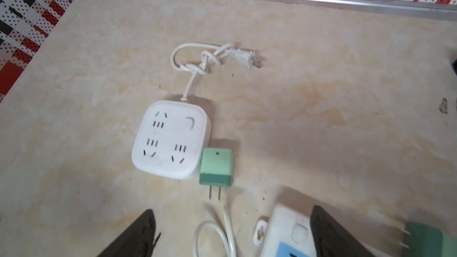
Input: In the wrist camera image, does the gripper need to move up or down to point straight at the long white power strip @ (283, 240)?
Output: down
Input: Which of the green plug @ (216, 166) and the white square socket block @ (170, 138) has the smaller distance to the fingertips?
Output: the green plug
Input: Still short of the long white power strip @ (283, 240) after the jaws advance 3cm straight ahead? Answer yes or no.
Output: yes
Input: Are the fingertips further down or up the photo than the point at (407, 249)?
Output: up
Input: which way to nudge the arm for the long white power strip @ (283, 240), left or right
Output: right
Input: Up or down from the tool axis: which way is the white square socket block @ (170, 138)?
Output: down
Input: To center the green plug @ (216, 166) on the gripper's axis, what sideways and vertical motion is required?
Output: left by 1.7cm / down by 6.2cm
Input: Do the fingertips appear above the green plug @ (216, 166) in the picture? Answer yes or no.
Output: no
